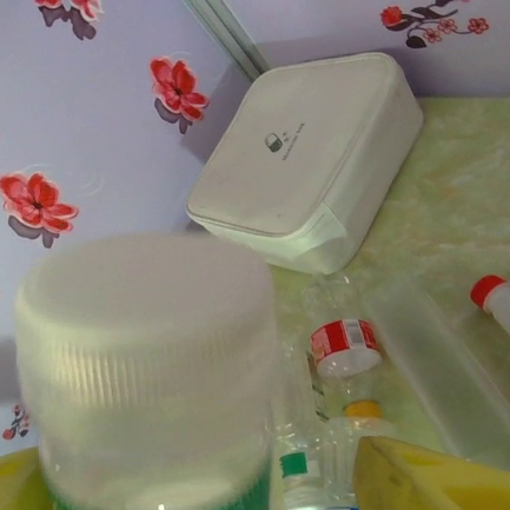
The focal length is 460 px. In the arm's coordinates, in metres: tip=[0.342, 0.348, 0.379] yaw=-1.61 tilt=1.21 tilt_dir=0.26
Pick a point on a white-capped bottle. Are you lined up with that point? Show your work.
White-capped bottle: pixel (146, 353)
Going straight down, the gripper lands at: (210, 463)
Error right in the image ≈ 0.020 m (measured parallel to the ground, though from here the point appears left of the landing spot)
Error up in the image ≈ 0.002 m
Image right, in the arm's axes = (cos(yaw), sin(yaw)) = (cos(-1.61), sin(-1.61)) = (-0.039, -0.999)
Image up, in the arm's axes = (-sin(yaw), cos(yaw)) = (0.999, -0.039)
Move = error right × image right + error up × image up = 0.020 × (-0.039, -0.999) + 0.002 × (0.999, -0.039) = (0.001, -0.020) m
Target = tip + move = (0.342, 0.348) + (0.001, -0.020) = (0.343, 0.328) m
Distance to move = √(0.001² + (-0.020)²) = 0.02002 m
Lined up (within 0.02 m)? 0.02002 ≥ 0.02, so no
